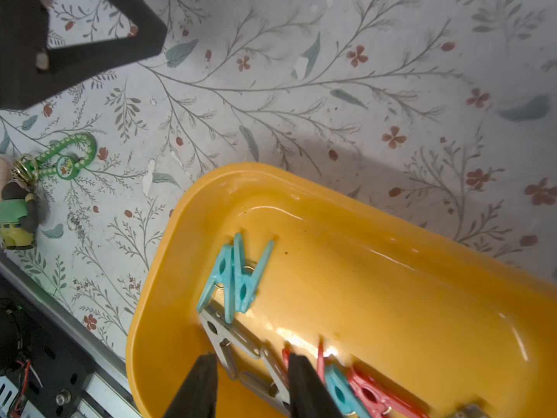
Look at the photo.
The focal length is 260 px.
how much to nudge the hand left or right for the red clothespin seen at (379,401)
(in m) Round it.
right 0.09
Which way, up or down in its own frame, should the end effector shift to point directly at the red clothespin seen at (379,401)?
down
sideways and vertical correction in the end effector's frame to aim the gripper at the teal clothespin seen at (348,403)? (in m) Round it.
right 0.07 and down 0.10
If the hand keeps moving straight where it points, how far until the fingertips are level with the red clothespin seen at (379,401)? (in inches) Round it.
2
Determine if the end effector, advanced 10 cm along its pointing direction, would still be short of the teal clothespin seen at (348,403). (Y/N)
N
